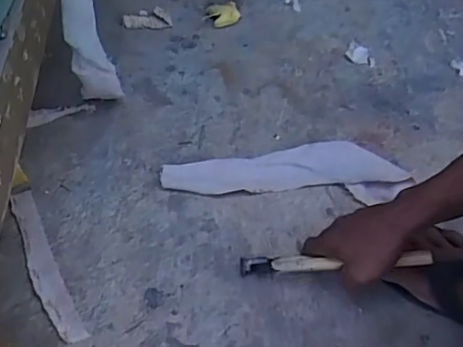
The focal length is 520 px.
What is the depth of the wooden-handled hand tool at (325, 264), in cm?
62.6
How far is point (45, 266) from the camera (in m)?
0.694
